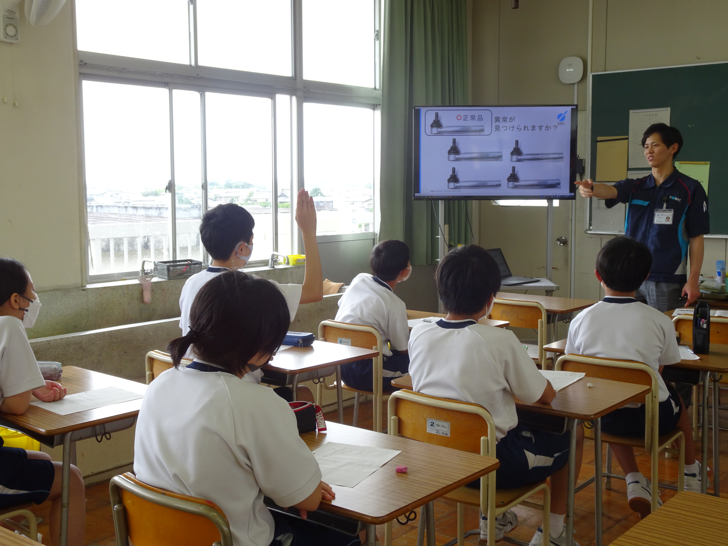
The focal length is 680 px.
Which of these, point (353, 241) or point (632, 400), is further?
point (353, 241)

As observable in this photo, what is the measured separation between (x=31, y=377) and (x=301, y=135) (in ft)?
11.0

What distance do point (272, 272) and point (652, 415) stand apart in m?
2.95

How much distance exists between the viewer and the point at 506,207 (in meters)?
6.32

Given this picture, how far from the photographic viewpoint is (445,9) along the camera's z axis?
5898 mm

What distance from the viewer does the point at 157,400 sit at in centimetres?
138

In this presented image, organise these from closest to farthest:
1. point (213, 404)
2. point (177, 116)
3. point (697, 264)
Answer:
1. point (213, 404)
2. point (697, 264)
3. point (177, 116)

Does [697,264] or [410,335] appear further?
[697,264]

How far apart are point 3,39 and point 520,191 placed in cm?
341

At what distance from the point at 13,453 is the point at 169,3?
317 cm

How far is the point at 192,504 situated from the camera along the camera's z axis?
127 cm

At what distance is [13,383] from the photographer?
2.08m

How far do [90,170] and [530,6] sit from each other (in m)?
4.12

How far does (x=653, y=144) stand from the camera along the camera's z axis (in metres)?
3.68

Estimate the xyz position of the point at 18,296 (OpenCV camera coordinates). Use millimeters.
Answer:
(-1133, 76, 2217)

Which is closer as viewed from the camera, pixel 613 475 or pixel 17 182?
pixel 613 475

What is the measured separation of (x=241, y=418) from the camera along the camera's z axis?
4.26 feet

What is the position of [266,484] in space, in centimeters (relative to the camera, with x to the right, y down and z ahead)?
(-19, 42, 133)

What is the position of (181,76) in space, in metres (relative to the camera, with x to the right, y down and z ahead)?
(-1.18, -1.27, 4.37)

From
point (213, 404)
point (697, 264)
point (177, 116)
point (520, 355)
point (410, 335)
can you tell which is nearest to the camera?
point (213, 404)

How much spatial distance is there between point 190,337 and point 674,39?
5.12m

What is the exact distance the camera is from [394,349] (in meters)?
3.41

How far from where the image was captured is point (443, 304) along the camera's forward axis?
84.6 inches
